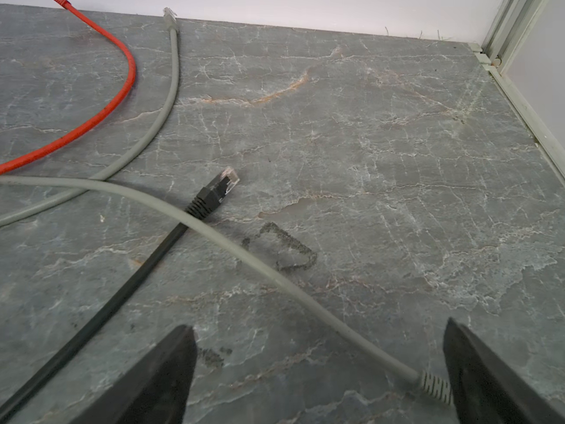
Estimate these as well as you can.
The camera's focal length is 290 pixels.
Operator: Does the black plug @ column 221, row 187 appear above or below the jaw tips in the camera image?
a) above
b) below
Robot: a
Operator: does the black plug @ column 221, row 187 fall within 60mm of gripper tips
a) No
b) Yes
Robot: a
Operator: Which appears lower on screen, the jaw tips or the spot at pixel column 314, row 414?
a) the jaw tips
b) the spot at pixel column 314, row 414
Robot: b
